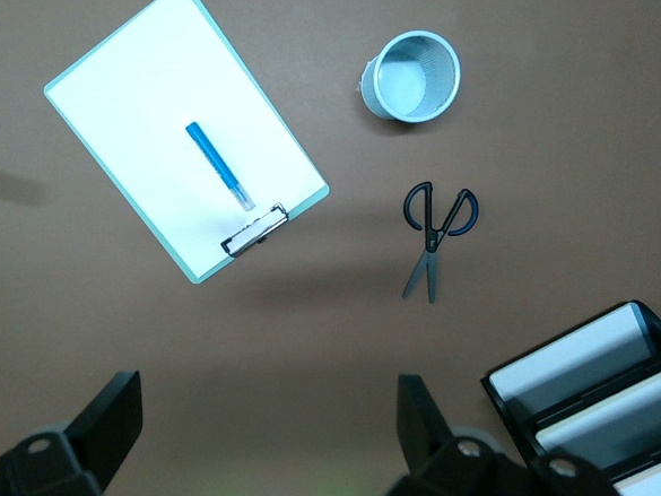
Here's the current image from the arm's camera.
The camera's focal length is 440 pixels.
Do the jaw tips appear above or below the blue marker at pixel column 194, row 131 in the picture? Below.
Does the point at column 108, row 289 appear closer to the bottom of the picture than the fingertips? No.
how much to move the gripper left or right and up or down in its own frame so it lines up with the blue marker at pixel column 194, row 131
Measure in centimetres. Left: 11.6 centimetres, up: 13.2 centimetres.
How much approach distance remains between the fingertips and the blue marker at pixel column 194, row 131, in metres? 0.388 metres.
